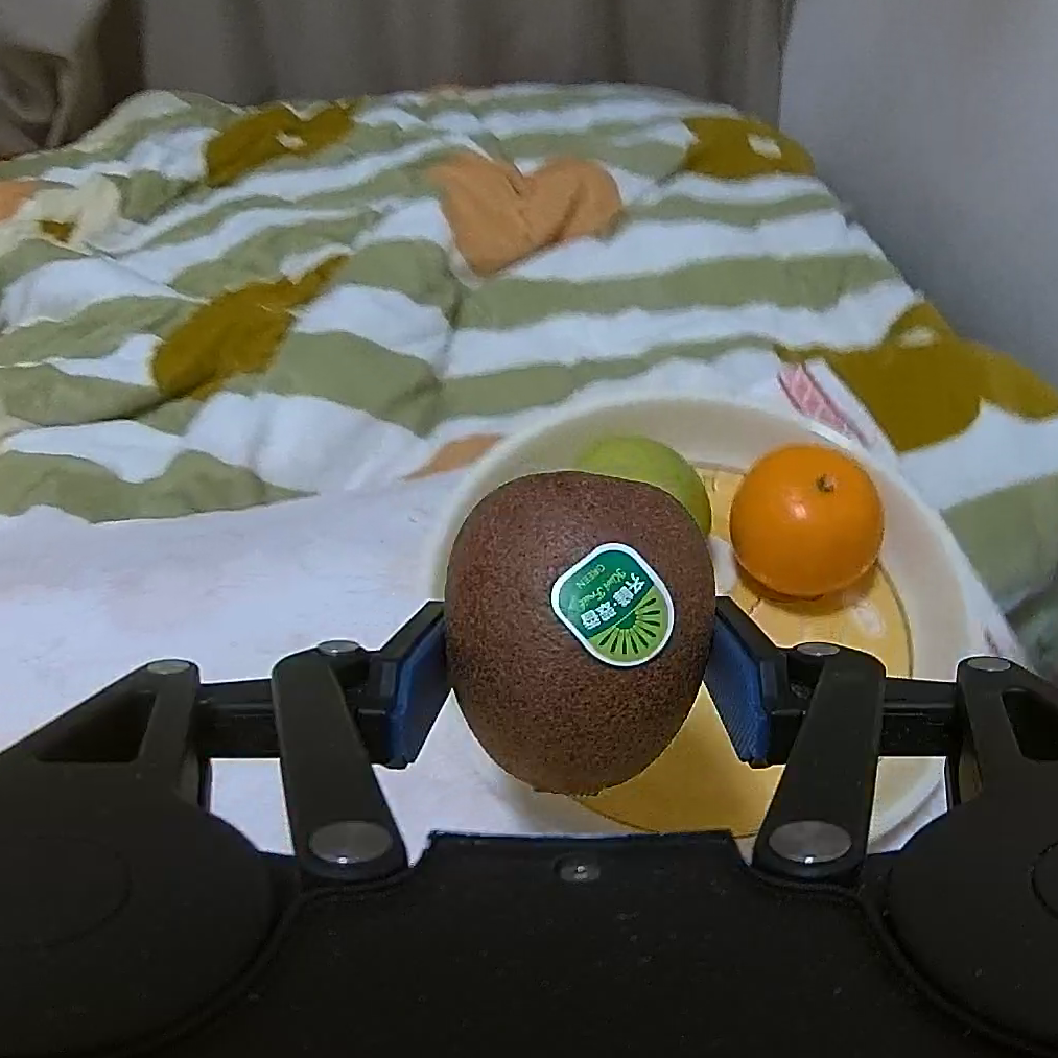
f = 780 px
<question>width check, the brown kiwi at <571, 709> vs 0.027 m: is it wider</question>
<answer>yes</answer>
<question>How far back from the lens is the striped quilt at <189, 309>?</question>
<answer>It's 0.691 m away.</answer>
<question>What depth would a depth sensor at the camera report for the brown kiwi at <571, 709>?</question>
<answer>Roughly 0.122 m.</answer>
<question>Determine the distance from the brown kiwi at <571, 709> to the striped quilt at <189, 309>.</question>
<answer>Roughly 0.708 m.</answer>
